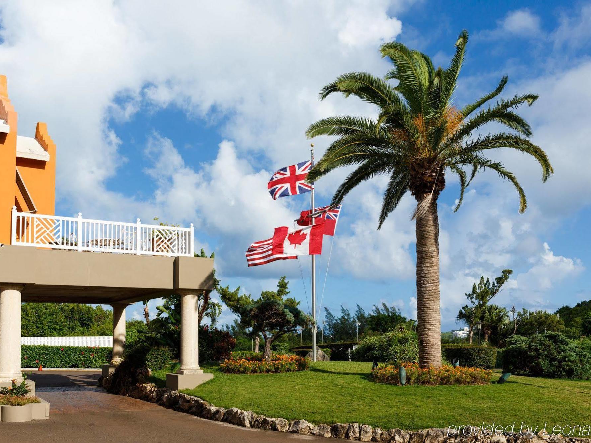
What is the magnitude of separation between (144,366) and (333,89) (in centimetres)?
1195

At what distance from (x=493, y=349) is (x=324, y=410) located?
14.8m

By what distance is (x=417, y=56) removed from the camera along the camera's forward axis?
2036 cm

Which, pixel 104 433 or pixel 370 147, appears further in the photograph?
pixel 370 147

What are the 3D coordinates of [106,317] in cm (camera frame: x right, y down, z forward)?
(-2141, 1084, 6939)

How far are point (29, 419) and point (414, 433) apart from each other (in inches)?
387

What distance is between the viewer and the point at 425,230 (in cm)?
1993

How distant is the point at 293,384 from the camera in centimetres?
1878

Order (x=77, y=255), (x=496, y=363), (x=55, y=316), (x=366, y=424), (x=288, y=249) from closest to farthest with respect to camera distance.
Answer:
(x=366, y=424) < (x=77, y=255) < (x=288, y=249) < (x=496, y=363) < (x=55, y=316)

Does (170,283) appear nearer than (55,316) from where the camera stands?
Yes

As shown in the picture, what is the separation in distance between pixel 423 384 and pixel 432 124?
8195 mm

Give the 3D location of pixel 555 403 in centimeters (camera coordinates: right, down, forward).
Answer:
(656, 459, 1549)

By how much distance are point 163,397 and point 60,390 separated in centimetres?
619

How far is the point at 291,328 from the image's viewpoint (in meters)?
24.7

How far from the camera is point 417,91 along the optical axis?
64.4ft

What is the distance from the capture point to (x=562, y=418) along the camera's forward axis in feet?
46.1

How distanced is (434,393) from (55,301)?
1635 cm

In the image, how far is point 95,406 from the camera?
61.7 ft

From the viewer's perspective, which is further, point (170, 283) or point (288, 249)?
point (288, 249)

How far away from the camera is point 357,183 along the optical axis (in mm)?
22027

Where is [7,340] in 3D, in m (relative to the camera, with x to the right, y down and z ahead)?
(-8.21, 3.38, 17.44)

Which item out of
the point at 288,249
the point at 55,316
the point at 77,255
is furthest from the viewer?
the point at 55,316

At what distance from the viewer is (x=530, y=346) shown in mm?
23374
